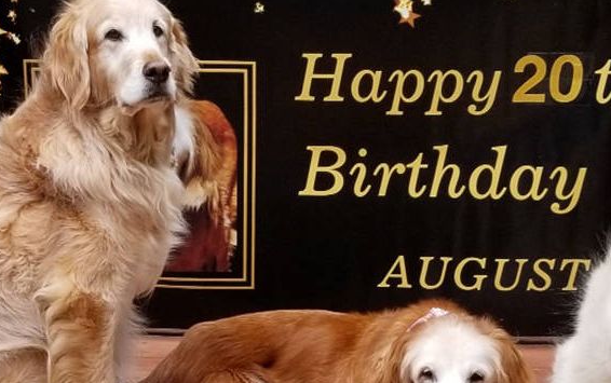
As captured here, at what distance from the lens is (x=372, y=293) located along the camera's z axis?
373 centimetres

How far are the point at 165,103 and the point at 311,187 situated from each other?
1054 millimetres

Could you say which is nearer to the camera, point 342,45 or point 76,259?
point 76,259

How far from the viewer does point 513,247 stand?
12.1 ft

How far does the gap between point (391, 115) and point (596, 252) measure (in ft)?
2.85

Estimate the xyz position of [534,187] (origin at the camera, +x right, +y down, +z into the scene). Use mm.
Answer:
(774, -13, 3618)

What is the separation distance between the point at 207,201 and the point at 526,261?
113 cm

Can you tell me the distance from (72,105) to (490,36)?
4.86ft

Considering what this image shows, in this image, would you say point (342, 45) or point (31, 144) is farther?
point (342, 45)

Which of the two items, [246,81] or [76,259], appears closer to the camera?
[76,259]

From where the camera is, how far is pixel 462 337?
2588 mm

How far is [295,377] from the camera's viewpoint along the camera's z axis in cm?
293

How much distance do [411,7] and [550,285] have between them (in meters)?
1.09

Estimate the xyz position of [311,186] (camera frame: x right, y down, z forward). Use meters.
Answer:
(0.02, -0.02, 3.60)

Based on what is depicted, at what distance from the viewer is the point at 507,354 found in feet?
8.57

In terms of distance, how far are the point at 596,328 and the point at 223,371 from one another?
39.0 inches

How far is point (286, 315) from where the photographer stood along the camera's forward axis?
10.1 feet

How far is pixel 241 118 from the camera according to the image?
354 cm

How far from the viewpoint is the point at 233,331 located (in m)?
3.00

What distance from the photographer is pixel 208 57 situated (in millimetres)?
3478

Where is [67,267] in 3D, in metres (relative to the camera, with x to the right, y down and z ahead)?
(-0.61, 0.19, 2.64)
